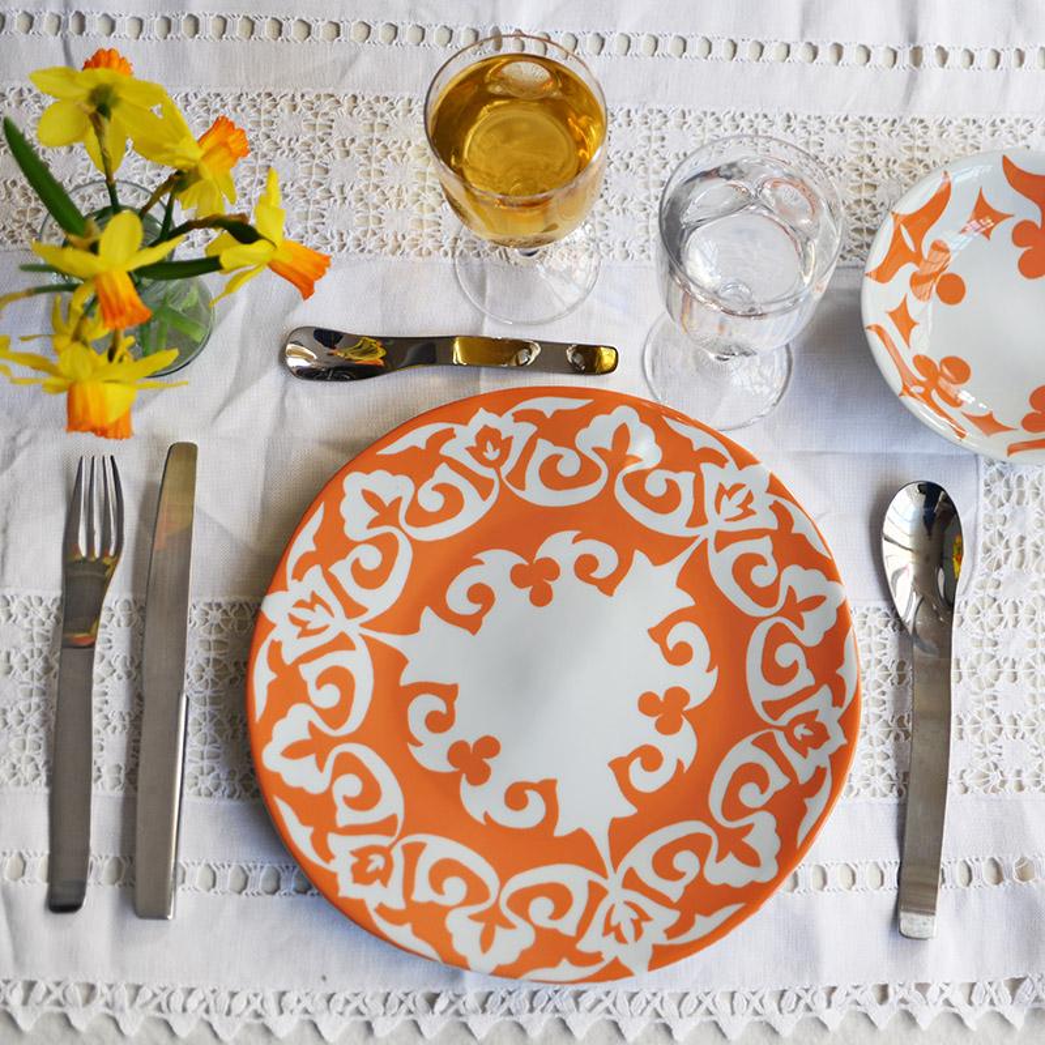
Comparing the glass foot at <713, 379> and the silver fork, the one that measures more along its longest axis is the silver fork.
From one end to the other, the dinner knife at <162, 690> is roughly 8.1 inches.
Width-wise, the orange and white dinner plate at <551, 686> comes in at 10.2 inches.
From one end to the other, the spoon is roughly 7.9 inches.
